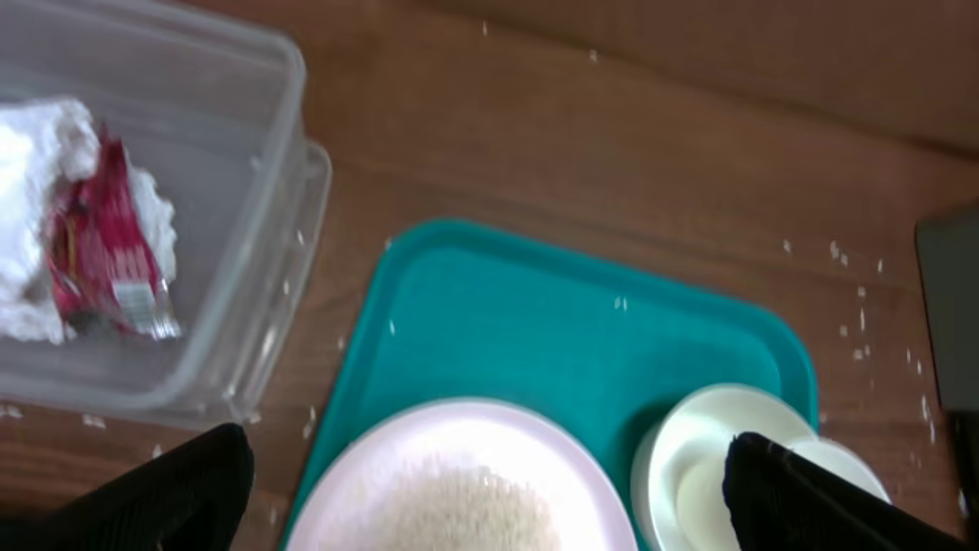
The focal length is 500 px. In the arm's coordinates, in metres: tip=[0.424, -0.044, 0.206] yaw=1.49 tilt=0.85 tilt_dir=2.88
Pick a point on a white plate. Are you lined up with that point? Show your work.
White plate: at (456, 433)
Where the gripper would land, going straight down: (418, 466)
Error right in the picture ≈ 0.021 m
Error up in the picture ≈ 0.018 m
Picture right, in the arm's axes = (cos(yaw), sin(yaw)) = (cos(1.49), sin(1.49)) = (0.081, 0.997)
Picture up, in the arm's axes = (-sin(yaw), cos(yaw)) = (-0.997, 0.081)
Move = error right × picture right + error up × picture up = 0.021 × (0.081, 0.997) + 0.018 × (-0.997, 0.081) = (-0.016, 0.022) m
Target = tip + move = (0.424, -0.044) + (-0.016, 0.022) = (0.408, -0.022) m
Length of the move = √((-0.016)² + 0.022²) = 0.027 m
Lined up (within 0.02 m)? 0.027 ≥ 0.02, so no
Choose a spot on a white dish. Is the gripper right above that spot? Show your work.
White dish: at (678, 466)
Where the gripper would land, going straight down: (418, 466)
Error right in the picture ≈ 0.156 m
Error up in the picture ≈ 0.001 m
Picture right, in the arm's axes = (cos(yaw), sin(yaw)) = (cos(1.49), sin(1.49)) = (0.081, 0.997)
Picture up, in the arm's axes = (-sin(yaw), cos(yaw)) = (-0.997, 0.081)
Move = error right × picture right + error up × picture up = 0.156 × (0.081, 0.997) + 0.001 × (-0.997, 0.081) = (0.012, 0.156) m
Target = tip + move = (0.424, -0.044) + (0.012, 0.156) = (0.436, 0.112) m
Length of the move = √(0.012² + 0.156²) = 0.156 m
Lined up (within 0.02 m)? 0.156 ≥ 0.02, so no
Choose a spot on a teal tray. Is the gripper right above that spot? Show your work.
Teal tray: at (505, 319)
Where the gripper would land, going straight down: (418, 466)
Error right in the picture ≈ 0.052 m
Error up in the picture ≈ 0.091 m
Picture right, in the arm's axes = (cos(yaw), sin(yaw)) = (cos(1.49), sin(1.49)) = (0.081, 0.997)
Picture up, in the arm's axes = (-sin(yaw), cos(yaw)) = (-0.997, 0.081)
Move = error right × picture right + error up × picture up = 0.052 × (0.081, 0.997) + 0.091 × (-0.997, 0.081) = (-0.087, 0.059) m
Target = tip + move = (0.424, -0.044) + (-0.087, 0.059) = (0.337, 0.015) m
Length of the move = √((-0.087)² + 0.059²) = 0.105 m
Lined up (within 0.02 m)? 0.105 ≥ 0.02, so no
